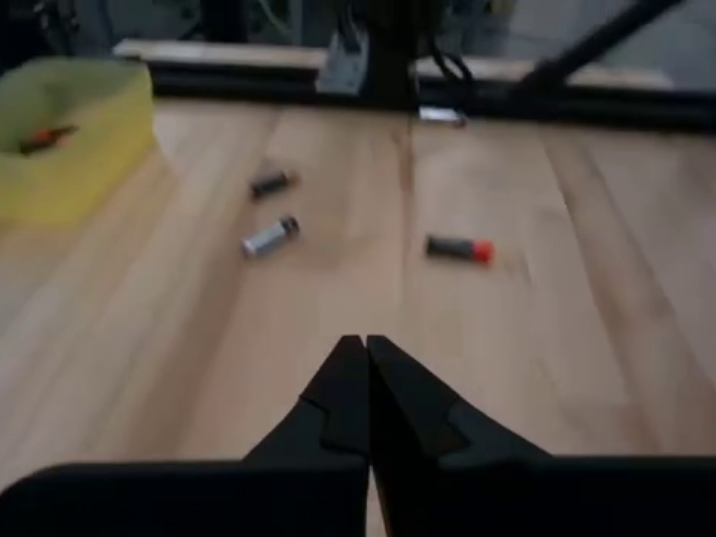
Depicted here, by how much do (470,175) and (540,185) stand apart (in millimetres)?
62

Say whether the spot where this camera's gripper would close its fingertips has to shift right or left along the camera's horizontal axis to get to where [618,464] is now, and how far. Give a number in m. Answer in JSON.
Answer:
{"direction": "right", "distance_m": 0.017}

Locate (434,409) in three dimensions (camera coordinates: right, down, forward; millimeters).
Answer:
(11, 20, 71)

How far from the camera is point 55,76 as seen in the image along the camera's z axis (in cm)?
46.6

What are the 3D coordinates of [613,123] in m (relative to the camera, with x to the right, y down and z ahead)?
(0.272, -0.156, 0.537)

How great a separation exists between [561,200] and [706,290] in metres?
0.126

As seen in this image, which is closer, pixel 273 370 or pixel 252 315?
pixel 273 370

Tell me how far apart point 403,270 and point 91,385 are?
0.709ft

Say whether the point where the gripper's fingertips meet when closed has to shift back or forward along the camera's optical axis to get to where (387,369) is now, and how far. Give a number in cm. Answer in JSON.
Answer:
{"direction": "back", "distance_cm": 2.4}

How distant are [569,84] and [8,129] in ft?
1.917

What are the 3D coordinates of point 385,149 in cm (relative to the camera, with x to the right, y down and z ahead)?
(2.6, -11.7, 48.4)

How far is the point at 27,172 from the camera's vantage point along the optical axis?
0.336 meters

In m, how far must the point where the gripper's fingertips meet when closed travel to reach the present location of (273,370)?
0.185

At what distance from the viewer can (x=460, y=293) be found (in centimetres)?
34.1

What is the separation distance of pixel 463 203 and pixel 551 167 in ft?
0.373

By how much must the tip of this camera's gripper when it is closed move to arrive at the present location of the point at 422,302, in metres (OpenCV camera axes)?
(0.041, 0.003, 0.222)

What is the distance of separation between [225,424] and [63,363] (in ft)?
0.365

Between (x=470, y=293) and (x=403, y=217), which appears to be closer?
(x=470, y=293)

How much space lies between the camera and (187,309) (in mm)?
315

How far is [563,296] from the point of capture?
1.127 ft

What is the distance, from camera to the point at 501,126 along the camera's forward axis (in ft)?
1.746

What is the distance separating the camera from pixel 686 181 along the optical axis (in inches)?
18.30

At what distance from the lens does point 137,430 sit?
24.8 cm

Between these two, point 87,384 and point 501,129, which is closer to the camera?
point 87,384

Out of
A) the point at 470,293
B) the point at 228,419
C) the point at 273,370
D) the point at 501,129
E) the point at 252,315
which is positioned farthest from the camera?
the point at 501,129

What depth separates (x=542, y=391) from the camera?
0.933ft

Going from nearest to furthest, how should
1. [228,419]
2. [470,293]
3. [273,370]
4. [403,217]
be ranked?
1. [228,419]
2. [273,370]
3. [470,293]
4. [403,217]
